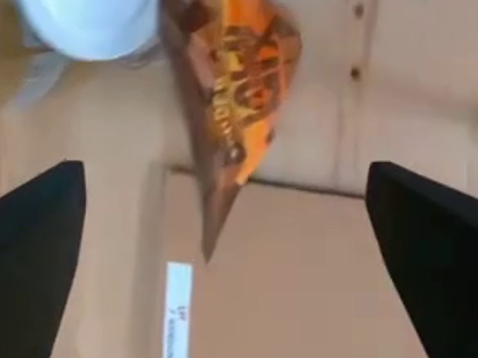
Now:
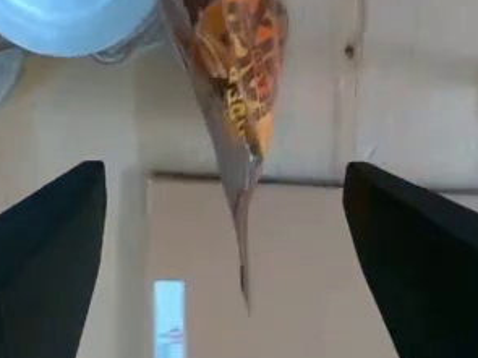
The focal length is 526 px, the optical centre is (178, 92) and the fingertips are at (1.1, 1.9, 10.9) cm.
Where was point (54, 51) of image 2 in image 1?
[85, 56]
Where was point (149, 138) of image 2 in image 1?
[173, 134]
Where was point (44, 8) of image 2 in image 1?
[79, 23]
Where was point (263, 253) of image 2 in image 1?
[262, 246]
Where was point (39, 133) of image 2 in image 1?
[83, 121]
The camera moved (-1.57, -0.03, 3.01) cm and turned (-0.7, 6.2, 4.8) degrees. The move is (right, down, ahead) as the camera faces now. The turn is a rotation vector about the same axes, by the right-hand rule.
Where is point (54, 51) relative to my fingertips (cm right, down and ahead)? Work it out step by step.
Match in image 1: (85, 56)
Lens distortion: small
With the camera's turn undone = (85, 56) rotated by (0.7, -6.2, -4.8) degrees = (22, 59)
Parallax in x = 22 - 54 = -32 px
Pixels from centre = 22 - 178 = -156 px
Depth = (focal length * move right - pixels from centre * move ahead) / parallax = (526 * (-1.57) - (-156) * 3.01) / (-32) = (-825.82 - (-469.56)) / (-32) = -356.26 / (-32) = 11.1 cm
Right of the camera = (x - centre x) * depth / focal length = (54 - 178) * 11.1 / 526 = -2.6 cm
Down from the camera = (y - centre y) * depth / focal length = (51 - 92) * 11.1 / 526 = -0.9 cm
From the fingertips = (right, down, depth) - fingertips = (-2.6, -0.9, 11.1) - (1.1, 1.9, 10.9) = (-3.7, -2.8, 0.2) cm
Between the fingers? no
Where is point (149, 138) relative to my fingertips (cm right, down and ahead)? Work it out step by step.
Match in image 1: (173, 134)
Lens distortion: small
With the camera's turn undone = (173, 134) rotated by (0.7, -6.2, -4.8) degrees = (119, 130)
Parallax in x = 119 - 149 = -30 px
Pixels from centre = 119 - 178 = -59 px
Depth = (focal length * move right - pixels from centre * move ahead) / parallax = (526 * (-1.57) - (-59) * 3.01) / (-30) = (-825.82 - (-177.59)) / (-30) = -648.23 / (-30) = 21.6 cm
Right of the camera = (x - centre x) * depth / focal length = (149 - 178) * 21.6 / 526 = -1.2 cm
Down from the camera = (y - centre y) * depth / focal length = (138 - 92) * 21.6 / 526 = 1.9 cm
From the fingertips = (right, down, depth) - fingertips = (-1.2, 1.9, 21.6) - (1.1, 1.9, 10.9) = (-2.3, 0.0, 10.7) cm
Between the fingers? no
